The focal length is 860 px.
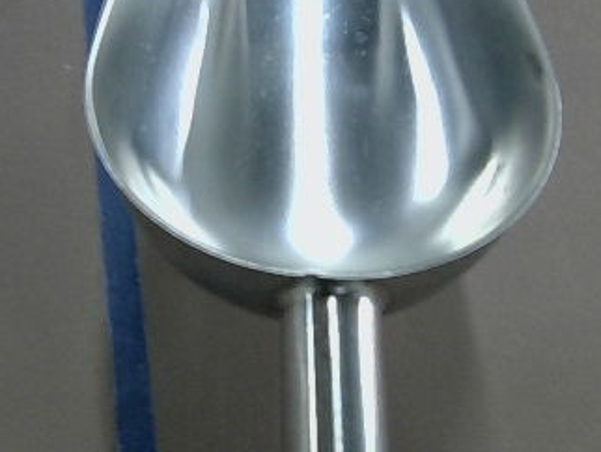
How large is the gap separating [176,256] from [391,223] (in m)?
0.044

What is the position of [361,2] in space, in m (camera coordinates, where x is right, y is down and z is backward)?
(0.014, -0.051, -0.197)

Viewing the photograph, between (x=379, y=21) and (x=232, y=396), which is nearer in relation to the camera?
(x=379, y=21)

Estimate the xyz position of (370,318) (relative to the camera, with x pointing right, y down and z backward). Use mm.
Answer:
(12, 16, -146)

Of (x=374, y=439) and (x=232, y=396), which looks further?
(x=232, y=396)

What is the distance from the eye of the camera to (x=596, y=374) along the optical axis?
0.238 metres

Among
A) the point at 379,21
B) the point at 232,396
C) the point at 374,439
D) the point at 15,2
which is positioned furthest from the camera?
the point at 15,2

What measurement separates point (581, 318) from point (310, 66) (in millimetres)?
110

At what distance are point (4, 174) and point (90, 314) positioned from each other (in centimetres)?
4.9

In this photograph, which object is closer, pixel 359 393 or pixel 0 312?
pixel 359 393

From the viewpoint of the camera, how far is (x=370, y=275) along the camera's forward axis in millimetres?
147

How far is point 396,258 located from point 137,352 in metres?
0.092

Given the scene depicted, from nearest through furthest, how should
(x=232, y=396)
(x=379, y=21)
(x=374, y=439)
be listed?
1. (x=374, y=439)
2. (x=379, y=21)
3. (x=232, y=396)

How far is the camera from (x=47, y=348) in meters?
0.230

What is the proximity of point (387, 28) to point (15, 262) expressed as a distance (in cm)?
12.1

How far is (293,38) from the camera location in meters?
0.193

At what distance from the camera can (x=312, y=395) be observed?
0.440 ft

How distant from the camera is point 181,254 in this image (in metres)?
0.156

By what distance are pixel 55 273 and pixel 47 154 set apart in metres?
0.036

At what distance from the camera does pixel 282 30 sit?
0.194m

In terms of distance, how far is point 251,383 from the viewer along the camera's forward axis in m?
0.230

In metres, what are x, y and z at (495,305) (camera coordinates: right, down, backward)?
(0.054, 0.022, -0.242)

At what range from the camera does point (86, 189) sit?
0.245m
